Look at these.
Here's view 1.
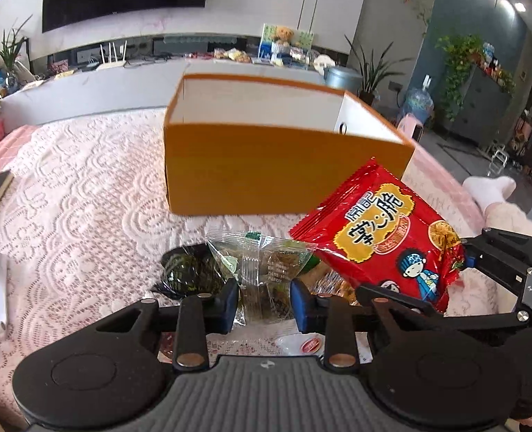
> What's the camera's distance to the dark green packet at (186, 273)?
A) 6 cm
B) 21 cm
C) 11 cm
B
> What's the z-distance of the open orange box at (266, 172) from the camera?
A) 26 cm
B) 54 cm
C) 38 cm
A
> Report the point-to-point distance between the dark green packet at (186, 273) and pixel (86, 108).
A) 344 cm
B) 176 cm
B
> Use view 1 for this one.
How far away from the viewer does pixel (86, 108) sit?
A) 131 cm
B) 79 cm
A
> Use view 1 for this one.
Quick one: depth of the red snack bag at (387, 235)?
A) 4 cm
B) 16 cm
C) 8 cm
B
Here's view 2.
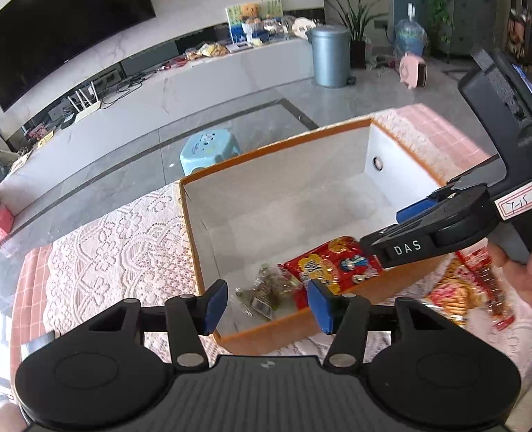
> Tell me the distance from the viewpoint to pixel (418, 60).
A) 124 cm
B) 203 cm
A
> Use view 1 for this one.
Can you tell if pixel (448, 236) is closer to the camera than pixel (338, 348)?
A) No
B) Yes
A
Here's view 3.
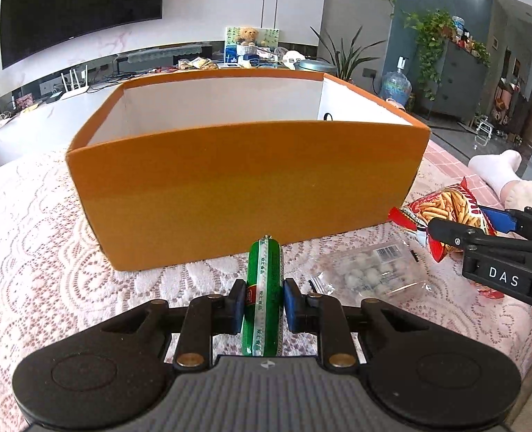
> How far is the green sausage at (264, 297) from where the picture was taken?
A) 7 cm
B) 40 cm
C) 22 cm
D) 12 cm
D
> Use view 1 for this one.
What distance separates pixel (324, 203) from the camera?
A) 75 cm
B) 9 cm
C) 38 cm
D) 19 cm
D
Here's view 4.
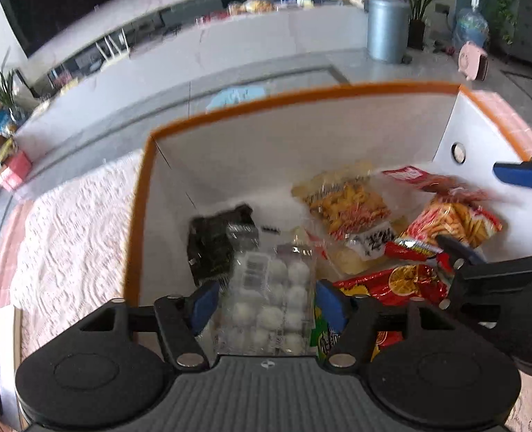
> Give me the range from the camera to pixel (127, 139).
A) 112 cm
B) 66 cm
A
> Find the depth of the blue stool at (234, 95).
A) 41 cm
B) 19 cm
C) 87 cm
C
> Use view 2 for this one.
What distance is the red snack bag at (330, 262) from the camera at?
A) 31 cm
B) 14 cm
A
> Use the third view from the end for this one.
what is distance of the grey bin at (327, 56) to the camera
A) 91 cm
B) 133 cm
B
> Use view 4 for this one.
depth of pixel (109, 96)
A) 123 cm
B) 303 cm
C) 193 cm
A
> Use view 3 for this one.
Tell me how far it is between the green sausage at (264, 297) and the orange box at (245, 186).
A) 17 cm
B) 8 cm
B
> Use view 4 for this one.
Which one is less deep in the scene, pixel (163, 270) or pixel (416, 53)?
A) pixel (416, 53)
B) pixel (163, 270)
B
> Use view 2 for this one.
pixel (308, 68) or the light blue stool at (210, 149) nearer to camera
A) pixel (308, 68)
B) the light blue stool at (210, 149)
B
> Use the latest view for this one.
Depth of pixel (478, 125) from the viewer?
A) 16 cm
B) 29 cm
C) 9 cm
A
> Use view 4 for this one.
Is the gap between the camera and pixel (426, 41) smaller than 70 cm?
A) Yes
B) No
B
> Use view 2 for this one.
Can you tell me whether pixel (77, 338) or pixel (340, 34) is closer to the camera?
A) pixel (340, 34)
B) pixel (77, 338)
B
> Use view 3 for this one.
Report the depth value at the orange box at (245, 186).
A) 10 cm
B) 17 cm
B
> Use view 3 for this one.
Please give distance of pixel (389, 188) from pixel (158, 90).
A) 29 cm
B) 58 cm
A
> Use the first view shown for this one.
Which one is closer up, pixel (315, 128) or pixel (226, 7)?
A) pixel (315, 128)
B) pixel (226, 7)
A
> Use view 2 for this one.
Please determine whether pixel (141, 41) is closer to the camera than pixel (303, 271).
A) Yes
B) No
B
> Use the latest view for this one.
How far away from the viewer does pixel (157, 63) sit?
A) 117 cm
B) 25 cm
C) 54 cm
A
